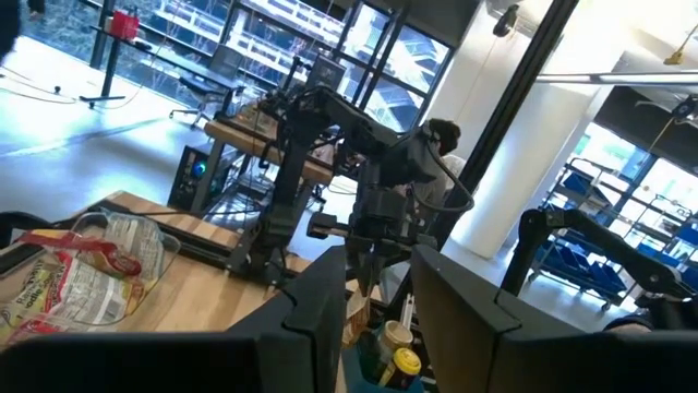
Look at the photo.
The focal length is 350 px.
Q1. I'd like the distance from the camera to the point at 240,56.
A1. 4.38 m

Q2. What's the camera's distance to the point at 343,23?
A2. 4.18 m

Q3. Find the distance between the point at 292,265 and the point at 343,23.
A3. 3.97 m

